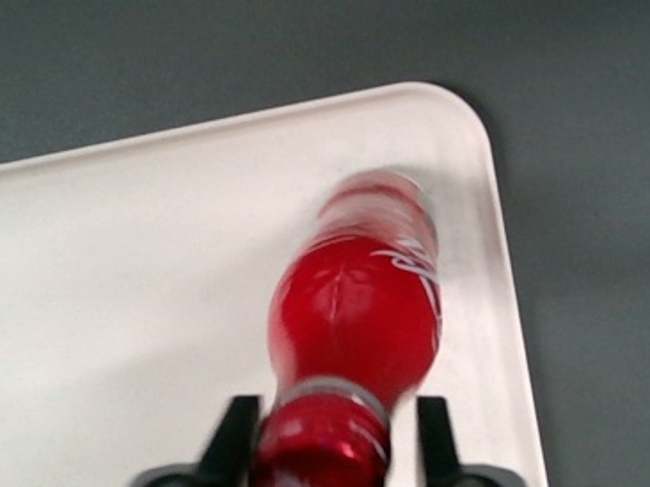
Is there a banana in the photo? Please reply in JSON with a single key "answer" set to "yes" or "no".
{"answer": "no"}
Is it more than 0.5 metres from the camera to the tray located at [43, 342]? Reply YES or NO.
NO
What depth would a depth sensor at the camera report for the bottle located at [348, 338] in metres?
0.158
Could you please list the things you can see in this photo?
I can see a red bottle, a cream tray, a dark grey surface and the black fingers of a gripper.
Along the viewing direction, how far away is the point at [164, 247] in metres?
0.329
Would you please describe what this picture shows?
A red bottle with white lettering lies on a pale tray on a dark grey surface, with its cap end between the black fingers of a gripper.
